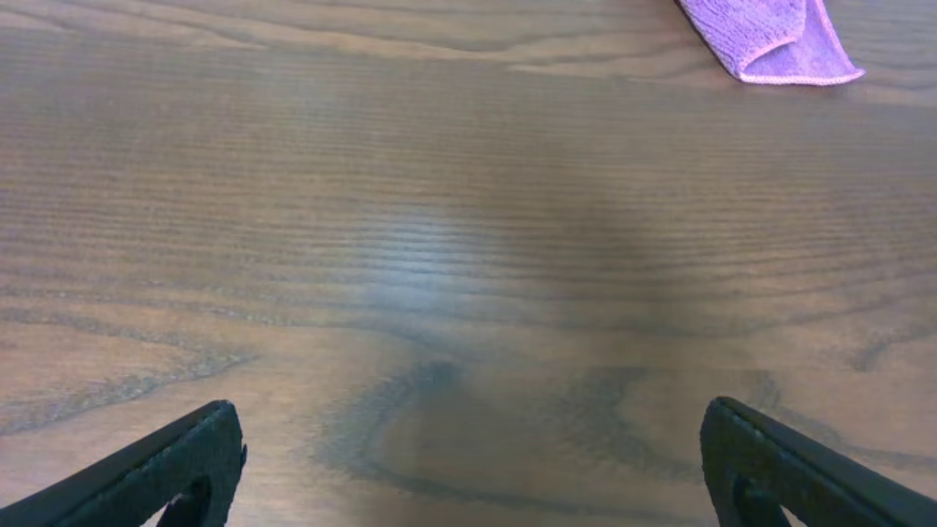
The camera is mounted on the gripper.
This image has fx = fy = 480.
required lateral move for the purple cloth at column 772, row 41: Right
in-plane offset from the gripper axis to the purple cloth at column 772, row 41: 19.3 cm to the right, then 7.4 cm up
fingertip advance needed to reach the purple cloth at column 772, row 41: 25.8 cm
